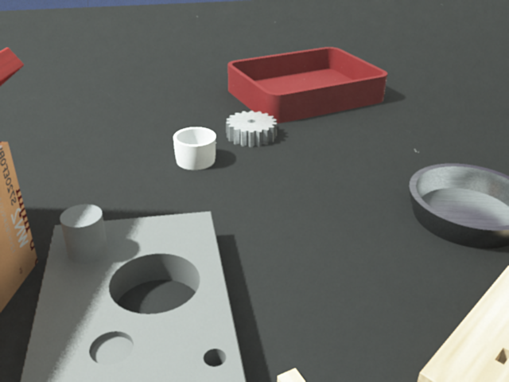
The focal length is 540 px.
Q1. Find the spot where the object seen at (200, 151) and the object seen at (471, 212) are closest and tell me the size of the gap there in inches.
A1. 5.5

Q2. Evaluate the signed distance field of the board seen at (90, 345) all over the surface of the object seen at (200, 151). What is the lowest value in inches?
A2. 3.2

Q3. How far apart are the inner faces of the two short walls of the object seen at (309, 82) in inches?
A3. 4.8

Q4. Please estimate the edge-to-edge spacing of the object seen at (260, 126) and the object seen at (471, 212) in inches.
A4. 4.8

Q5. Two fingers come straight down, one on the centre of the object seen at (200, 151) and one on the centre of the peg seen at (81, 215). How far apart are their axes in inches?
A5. 5.6

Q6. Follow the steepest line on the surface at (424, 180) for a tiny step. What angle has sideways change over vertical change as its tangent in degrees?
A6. 14

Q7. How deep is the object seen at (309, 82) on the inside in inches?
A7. 0.9

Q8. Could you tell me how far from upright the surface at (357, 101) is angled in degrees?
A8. 0

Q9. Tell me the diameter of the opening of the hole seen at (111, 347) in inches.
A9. 0.7

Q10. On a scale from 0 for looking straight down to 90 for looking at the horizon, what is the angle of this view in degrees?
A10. 58

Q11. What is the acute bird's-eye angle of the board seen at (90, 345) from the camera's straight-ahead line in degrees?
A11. 11

